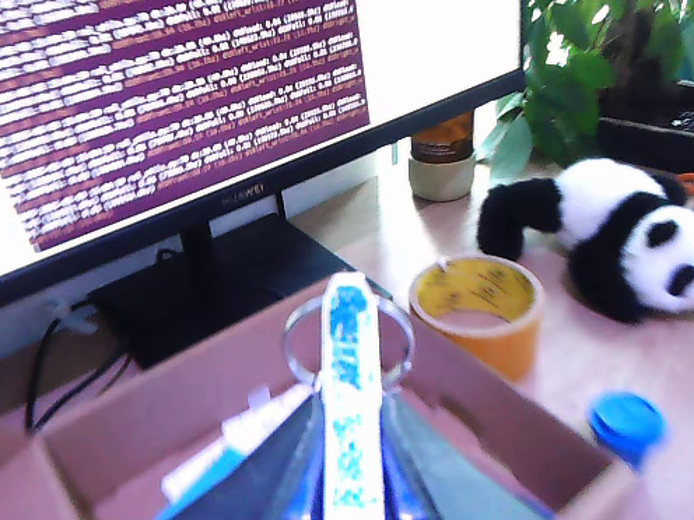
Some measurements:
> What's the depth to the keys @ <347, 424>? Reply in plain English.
11.6 centimetres, roughly.
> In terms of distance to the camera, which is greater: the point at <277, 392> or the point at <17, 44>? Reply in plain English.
The point at <277, 392> is the farther one.
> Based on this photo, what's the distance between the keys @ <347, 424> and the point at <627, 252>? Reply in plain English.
Roughly 38.6 centimetres in a straight line.
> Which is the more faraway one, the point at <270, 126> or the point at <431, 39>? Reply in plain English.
The point at <431, 39> is further away.
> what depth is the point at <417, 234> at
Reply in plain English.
The point at <417, 234> sits about 58.1 centimetres away.
